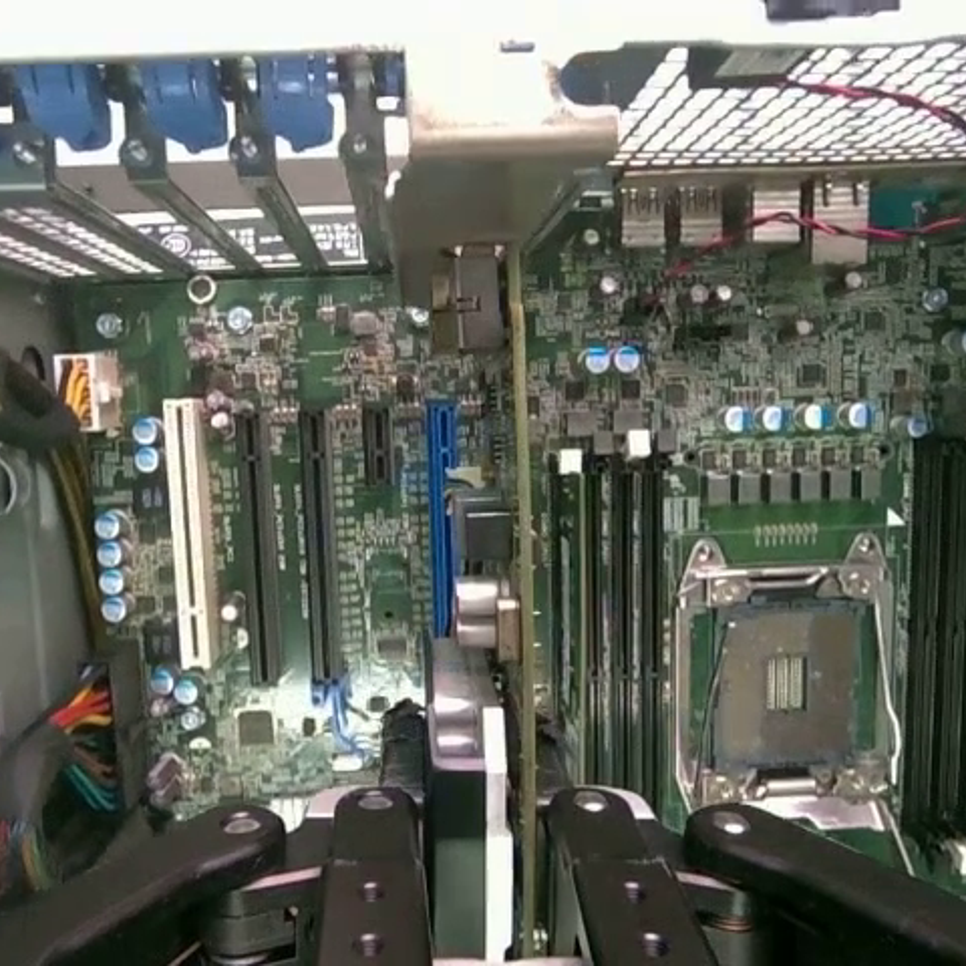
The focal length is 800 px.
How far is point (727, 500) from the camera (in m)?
0.26
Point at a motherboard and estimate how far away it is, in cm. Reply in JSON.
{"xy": [787, 437], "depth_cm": 26.3}
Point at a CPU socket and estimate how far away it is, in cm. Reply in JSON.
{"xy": [779, 655], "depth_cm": 27.0}
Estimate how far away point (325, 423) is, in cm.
25.0
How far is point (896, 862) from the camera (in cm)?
27.8
